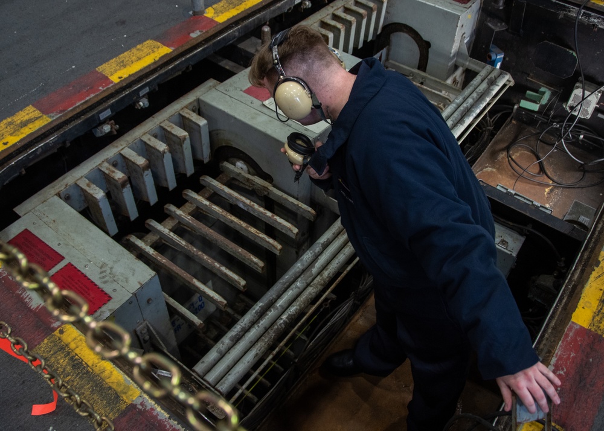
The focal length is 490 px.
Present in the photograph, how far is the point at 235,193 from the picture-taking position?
240 cm

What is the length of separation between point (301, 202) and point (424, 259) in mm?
1171

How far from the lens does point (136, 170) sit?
223 cm

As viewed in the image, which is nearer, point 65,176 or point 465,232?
point 465,232

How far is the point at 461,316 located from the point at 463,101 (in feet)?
5.71

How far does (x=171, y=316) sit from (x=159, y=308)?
2.18ft

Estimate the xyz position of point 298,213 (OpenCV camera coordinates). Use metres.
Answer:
(-0.02, -0.01, 2.40)

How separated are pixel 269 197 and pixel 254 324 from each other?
0.78 meters

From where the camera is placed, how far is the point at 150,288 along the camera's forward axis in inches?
68.5

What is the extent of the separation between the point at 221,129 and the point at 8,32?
3.63 ft

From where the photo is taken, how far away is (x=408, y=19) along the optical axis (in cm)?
301

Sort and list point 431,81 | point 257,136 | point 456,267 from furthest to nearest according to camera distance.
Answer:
point 431,81 > point 257,136 > point 456,267

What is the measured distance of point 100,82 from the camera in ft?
6.99

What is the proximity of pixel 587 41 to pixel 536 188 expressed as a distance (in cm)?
86

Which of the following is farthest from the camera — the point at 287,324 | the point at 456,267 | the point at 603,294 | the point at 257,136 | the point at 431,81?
the point at 431,81

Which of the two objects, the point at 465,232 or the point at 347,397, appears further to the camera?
the point at 347,397

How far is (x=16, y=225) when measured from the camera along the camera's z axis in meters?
1.83

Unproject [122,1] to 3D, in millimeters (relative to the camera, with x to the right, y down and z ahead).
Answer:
(-942, -1123, 2551)

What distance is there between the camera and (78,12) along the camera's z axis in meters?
2.46

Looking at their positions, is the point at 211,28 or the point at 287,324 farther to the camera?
the point at 211,28

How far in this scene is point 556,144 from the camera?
2.97 m

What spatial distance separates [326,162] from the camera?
1.54m

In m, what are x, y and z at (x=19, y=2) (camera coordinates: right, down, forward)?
(-1.45, -1.09, 2.49)
